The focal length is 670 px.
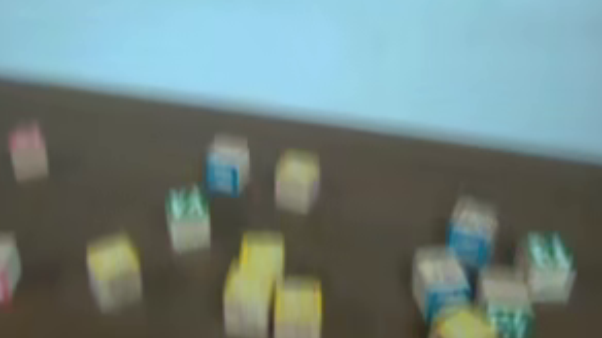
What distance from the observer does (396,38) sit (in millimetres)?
653

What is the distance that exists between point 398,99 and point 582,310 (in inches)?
10.90

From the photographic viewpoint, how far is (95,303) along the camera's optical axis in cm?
48.5

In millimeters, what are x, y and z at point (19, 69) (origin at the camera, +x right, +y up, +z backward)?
(-336, 119, -777)

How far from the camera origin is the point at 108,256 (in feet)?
1.58

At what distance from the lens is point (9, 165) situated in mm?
628

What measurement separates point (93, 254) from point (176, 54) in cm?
29.9

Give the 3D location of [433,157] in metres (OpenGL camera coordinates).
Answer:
(0.130, 0.012, -0.666)

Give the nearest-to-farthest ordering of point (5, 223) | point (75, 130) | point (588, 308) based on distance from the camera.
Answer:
point (588, 308), point (5, 223), point (75, 130)

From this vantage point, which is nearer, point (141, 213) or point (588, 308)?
point (588, 308)

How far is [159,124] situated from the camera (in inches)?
27.61

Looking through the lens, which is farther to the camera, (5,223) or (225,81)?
(225,81)

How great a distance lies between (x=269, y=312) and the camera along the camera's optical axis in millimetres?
460

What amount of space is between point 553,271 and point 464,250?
66mm

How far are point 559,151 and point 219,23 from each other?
0.37 meters

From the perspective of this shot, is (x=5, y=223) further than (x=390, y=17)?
No

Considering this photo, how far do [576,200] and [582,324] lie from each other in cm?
15.7

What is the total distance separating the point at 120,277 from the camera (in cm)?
47.6

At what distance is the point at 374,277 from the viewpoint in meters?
0.52

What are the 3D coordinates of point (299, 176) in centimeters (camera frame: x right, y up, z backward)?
(-0.1, -0.5, -58.0)

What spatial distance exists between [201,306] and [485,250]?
220mm

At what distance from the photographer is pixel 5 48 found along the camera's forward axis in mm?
765

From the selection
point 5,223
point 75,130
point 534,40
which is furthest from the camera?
point 75,130
